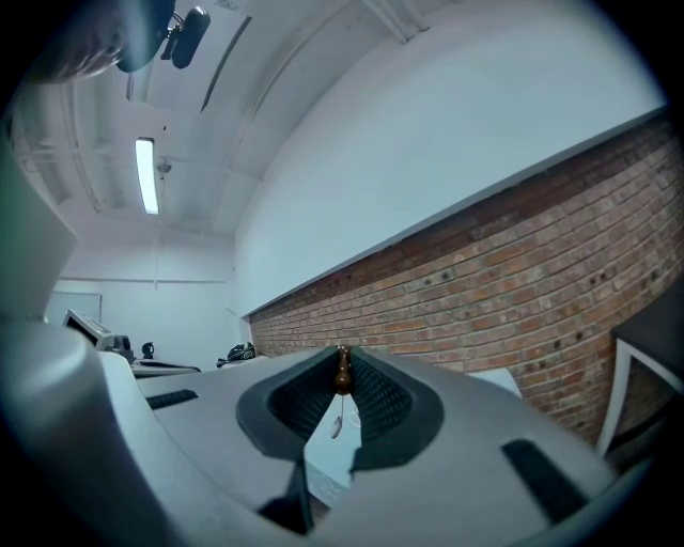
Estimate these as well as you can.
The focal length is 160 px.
What depth does the camera see the surface at x=205, y=239 at? Answer in m. Leave out the unit.
2.65
I need to know which of the surface at x=228, y=352 and the surface at x=373, y=335 is farther from the camera.
surface at x=228, y=352
For this image, is the camera closer to the surface at x=243, y=180 or not, when compared with the surface at x=391, y=299?
no
Which is the more faraway one, the surface at x=268, y=144 or the surface at x=244, y=264?
surface at x=244, y=264
